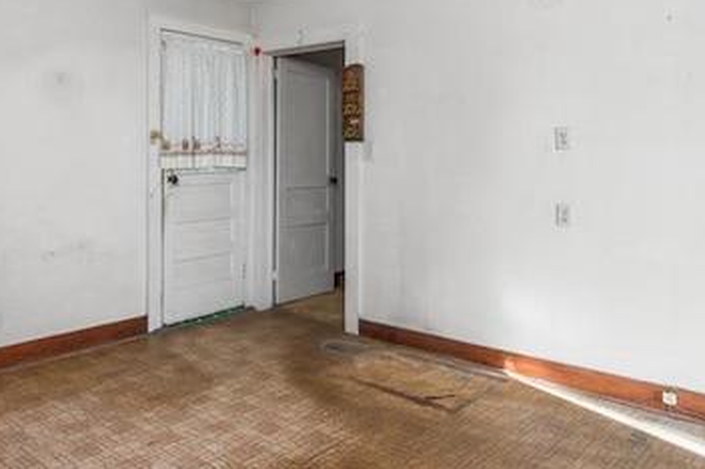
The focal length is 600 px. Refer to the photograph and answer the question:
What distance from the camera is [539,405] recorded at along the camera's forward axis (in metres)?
3.54

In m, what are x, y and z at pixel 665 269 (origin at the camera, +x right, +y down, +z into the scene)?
(1.57, 0.15, 3.47)

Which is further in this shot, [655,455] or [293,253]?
[293,253]

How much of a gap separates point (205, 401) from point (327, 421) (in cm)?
67

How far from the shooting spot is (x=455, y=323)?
4183 mm

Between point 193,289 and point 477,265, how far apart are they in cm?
214

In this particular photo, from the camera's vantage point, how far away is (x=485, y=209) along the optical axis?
3980 mm

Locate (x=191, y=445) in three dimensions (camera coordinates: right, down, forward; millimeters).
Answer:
(-749, 955, 2775)

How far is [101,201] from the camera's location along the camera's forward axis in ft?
12.8

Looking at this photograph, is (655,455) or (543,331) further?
(543,331)

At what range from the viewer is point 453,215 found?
13.5 feet

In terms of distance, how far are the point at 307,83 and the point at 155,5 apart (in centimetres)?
175

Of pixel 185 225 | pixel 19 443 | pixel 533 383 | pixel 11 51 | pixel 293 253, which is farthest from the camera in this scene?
pixel 293 253

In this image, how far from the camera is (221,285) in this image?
4.92m

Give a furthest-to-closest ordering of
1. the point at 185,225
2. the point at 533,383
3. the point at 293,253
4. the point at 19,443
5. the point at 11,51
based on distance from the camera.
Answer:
1. the point at 293,253
2. the point at 185,225
3. the point at 533,383
4. the point at 11,51
5. the point at 19,443

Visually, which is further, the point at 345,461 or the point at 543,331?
the point at 543,331

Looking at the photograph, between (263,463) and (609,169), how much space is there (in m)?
2.39

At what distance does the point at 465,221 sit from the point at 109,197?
239 cm

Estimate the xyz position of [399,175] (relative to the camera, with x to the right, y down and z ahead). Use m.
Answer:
(0.30, -0.42, 4.30)

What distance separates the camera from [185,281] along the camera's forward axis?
4619 mm

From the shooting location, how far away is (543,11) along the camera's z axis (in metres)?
3.65

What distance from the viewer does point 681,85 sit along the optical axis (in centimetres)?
332

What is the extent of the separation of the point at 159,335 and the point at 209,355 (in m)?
0.57
